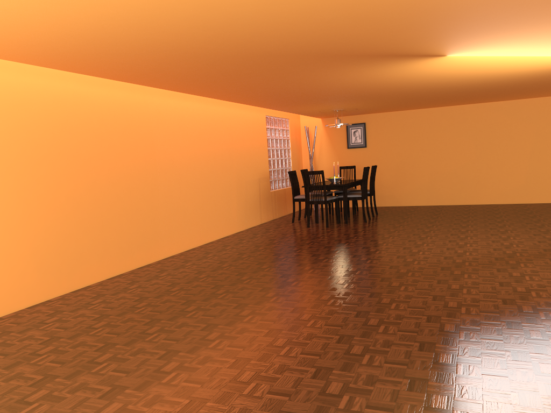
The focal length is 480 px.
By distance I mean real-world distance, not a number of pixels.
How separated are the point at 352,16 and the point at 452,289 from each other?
1.98 metres

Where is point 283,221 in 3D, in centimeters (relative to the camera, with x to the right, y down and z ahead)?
(13, 24, 758)

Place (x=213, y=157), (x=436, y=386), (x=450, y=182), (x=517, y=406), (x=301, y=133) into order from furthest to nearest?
(x=301, y=133) > (x=450, y=182) > (x=213, y=157) > (x=436, y=386) > (x=517, y=406)

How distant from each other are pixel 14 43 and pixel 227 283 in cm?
226

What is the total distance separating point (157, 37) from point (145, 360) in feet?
5.79

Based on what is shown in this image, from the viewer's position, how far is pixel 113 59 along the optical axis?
3162 millimetres

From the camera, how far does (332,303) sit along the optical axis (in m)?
3.22

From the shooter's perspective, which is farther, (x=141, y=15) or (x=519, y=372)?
(x=141, y=15)

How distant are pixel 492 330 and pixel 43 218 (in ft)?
10.7

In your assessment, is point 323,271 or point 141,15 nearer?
point 141,15

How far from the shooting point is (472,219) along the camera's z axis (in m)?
6.54

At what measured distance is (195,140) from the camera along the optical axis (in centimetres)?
578

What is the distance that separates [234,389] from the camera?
2079mm

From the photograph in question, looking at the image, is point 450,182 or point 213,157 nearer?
point 213,157

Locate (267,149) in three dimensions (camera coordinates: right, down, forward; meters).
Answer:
(-0.14, -0.93, 7.77)

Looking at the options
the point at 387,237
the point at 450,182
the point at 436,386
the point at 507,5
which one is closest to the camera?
the point at 436,386

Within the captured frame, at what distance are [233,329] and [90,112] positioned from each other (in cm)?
251

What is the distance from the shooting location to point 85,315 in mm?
3282

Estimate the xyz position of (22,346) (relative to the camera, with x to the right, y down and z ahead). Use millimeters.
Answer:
(-1470, 813, 2777)

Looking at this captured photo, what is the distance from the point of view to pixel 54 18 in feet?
7.37

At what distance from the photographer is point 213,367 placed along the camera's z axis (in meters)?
2.32

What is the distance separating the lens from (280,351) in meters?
2.46

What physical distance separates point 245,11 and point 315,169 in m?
7.01
